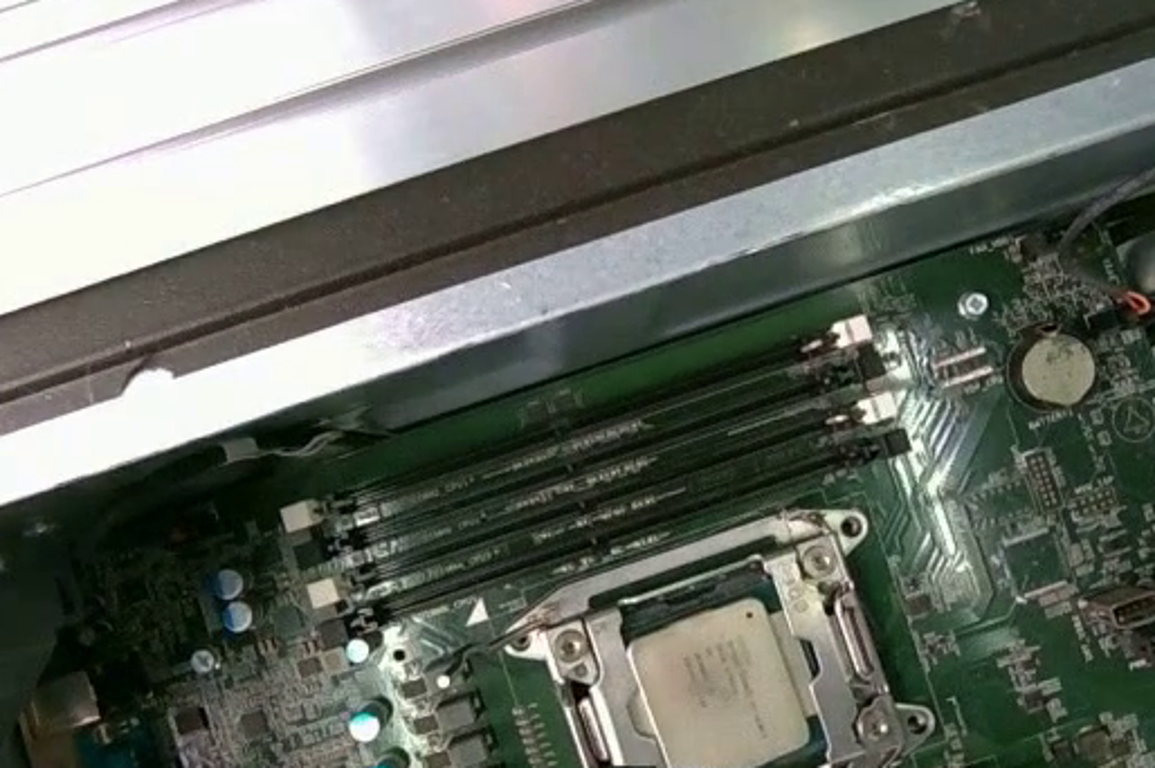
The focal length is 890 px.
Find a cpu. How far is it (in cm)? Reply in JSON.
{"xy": [726, 686], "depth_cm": 23.1}
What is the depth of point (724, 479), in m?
0.24
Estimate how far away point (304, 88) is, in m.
0.27
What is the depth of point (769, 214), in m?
0.09
